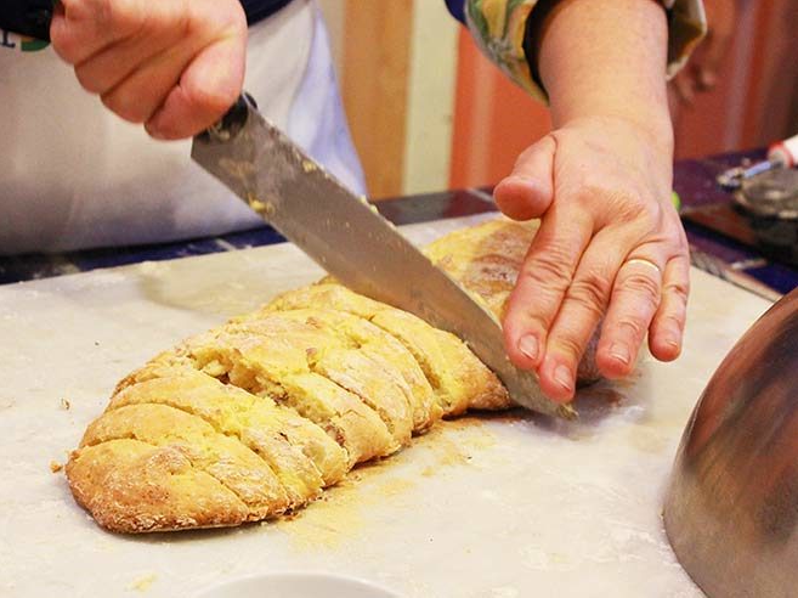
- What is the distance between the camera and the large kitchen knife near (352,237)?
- 698 mm
